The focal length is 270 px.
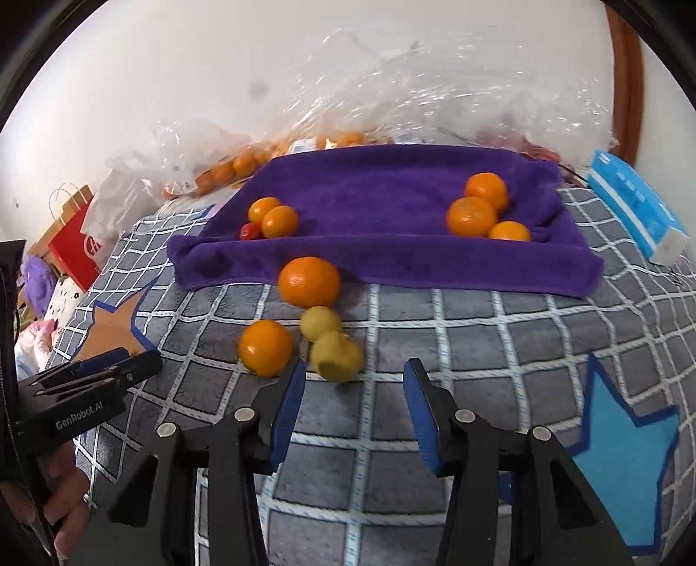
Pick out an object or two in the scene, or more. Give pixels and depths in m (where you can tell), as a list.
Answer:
- smaller orange (266, 347): 0.142 m
- grey checked cloth (435, 348): 0.150 m
- large orange (310, 281): 0.160 m
- blue-and-white pack (635, 213)
- small red fruit (250, 232): 0.226 m
- purple towel (392, 196): 0.267 m

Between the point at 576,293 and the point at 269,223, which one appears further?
the point at 269,223

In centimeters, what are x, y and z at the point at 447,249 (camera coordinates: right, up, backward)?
(5.9, 2.9, -16.0)

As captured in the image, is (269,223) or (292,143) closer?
(269,223)

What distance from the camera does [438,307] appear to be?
0.170 metres

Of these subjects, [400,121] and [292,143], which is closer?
[400,121]

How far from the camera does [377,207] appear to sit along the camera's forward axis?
0.841 ft

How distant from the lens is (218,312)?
19.3 cm

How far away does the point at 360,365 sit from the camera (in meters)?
0.142

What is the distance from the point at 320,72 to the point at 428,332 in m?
0.398

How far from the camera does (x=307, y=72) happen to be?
29.7 centimetres

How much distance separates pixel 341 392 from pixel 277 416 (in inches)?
2.66

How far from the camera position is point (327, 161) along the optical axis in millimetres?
318

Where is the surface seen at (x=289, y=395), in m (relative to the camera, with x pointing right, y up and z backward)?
(-0.023, -0.035, -0.089)

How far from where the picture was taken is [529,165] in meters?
0.209

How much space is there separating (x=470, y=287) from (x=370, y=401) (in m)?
0.100

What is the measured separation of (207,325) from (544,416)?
23.4 cm

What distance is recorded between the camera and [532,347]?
0.136 meters
